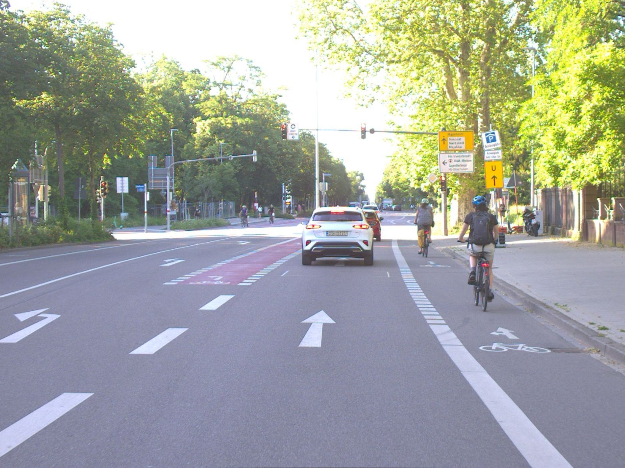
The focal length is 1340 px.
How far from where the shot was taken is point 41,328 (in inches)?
657

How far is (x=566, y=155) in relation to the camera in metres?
44.4

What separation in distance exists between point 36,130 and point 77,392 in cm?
4342

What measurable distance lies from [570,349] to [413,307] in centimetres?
581

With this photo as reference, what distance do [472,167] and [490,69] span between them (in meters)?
5.08

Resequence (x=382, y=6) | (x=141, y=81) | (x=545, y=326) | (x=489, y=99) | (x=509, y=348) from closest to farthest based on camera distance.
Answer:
(x=509, y=348), (x=545, y=326), (x=141, y=81), (x=382, y=6), (x=489, y=99)

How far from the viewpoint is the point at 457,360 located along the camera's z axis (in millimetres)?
13870

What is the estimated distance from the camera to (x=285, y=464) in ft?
26.6

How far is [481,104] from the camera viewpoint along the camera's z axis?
231ft

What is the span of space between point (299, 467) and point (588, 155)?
37.9m

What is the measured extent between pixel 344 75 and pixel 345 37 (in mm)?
2884

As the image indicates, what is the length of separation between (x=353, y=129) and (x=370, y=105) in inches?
100.0

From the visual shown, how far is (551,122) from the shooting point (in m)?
52.4

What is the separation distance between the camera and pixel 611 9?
166ft

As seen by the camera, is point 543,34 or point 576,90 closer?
point 576,90

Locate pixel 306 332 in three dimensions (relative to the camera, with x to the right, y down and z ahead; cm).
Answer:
(-8, 122, 1680)

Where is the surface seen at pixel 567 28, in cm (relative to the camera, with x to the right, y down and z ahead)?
(1047, -839, 5481)

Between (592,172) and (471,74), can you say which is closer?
(592,172)

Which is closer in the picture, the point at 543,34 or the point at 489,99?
the point at 543,34

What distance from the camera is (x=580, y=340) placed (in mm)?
16398

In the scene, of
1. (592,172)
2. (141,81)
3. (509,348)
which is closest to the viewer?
(509,348)

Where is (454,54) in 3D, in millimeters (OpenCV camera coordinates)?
(7843, -9870, 73660)

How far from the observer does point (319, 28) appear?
6880cm
